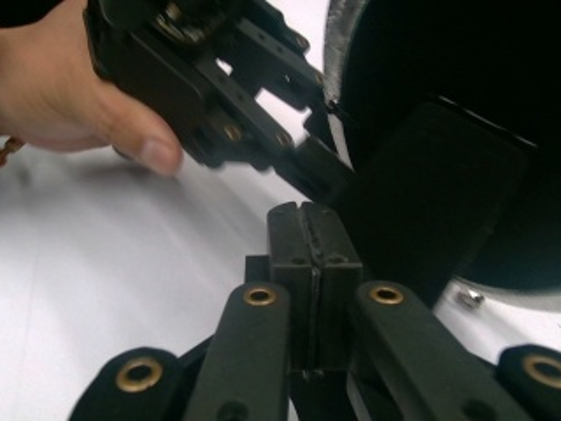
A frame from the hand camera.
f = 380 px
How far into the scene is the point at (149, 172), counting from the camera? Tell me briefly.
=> The point at (149, 172) sits about 25 cm away.
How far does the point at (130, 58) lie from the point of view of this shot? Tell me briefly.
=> Somewhere near 14 cm.
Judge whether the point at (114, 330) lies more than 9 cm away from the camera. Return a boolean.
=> true
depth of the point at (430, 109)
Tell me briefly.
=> 13 cm, roughly.
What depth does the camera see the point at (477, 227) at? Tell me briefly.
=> Around 12 cm.
